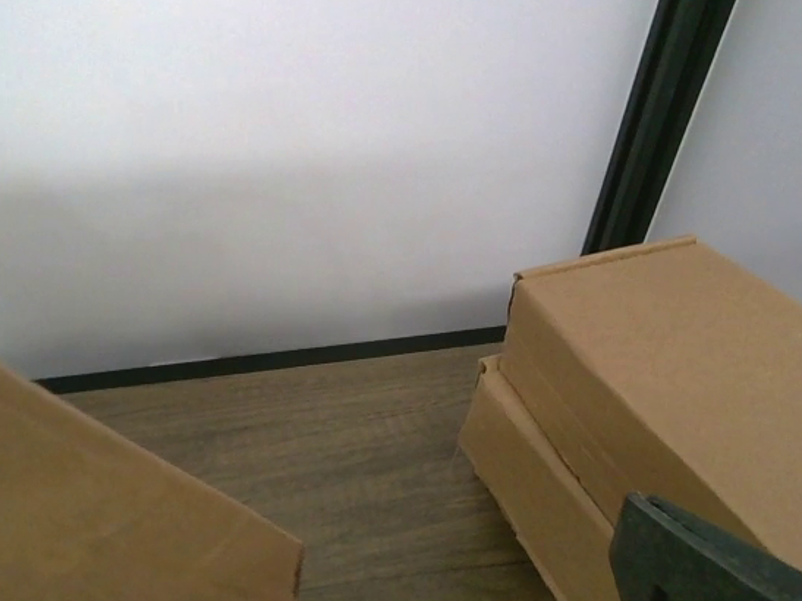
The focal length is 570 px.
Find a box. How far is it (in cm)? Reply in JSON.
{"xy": [565, 532], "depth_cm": 22.1}
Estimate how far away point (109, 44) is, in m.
0.30
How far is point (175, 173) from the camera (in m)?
0.35
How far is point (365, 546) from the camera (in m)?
0.31
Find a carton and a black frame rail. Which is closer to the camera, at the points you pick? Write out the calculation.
Carton: at (659, 364), depth ≈ 19.2 cm
Black frame rail: at (698, 0), depth ≈ 31.2 cm
Compare the depths: 19.2 < 31.2
Closer to the camera: carton
